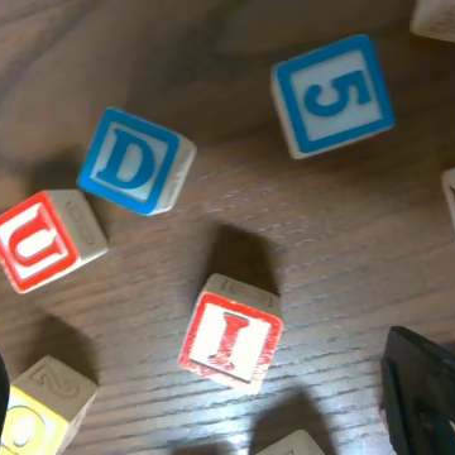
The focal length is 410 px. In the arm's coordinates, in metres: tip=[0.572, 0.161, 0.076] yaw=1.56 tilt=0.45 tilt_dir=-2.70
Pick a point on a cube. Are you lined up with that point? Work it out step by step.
Cube: at (235, 322)
Spot straight below the gripper: (211, 323)
Offset right in the picture ≈ 0.008 m
Offset up in the picture ≈ 0.001 m
Picture right, in the arm's axes = (cos(yaw), sin(yaw)) = (cos(1.56), sin(1.56)) = (0.011, 1.000)
Picture up, in the arm's axes = (-sin(yaw), cos(yaw)) = (-1.000, 0.011)
Move = offset right × picture right + offset up × picture up = 0.008 × (0.011, 1.000) + 0.001 × (-1.000, 0.011) = (-0.001, 0.008) m
Goal = tip + move = (0.572, 0.161) + (-0.001, 0.008) = (0.571, 0.169) m
Distance to move = √((-0.001)² + 0.008²) = 0.008 m
Lined up (within 0.02 m)? 0.008 < 0.02, so yes
